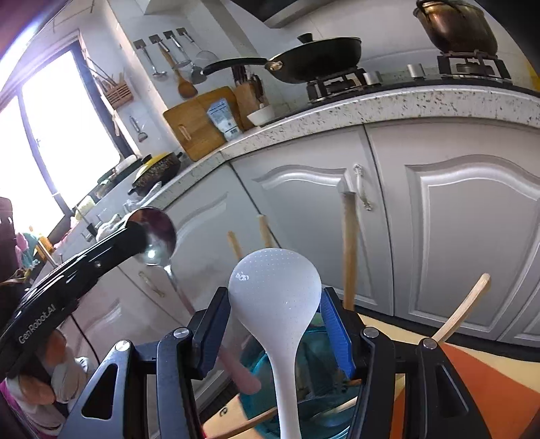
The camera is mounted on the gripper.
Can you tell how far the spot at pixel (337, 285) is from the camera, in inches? Looks like 29.8 in.
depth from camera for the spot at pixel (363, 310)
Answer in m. It's 0.734 m away.
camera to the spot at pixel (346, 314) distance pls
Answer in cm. Around 9.0 cm.
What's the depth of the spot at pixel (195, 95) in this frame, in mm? That's 748 mm.
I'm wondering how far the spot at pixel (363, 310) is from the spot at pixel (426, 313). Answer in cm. roughly 27.0 cm
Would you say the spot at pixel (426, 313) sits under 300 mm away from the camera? Nope
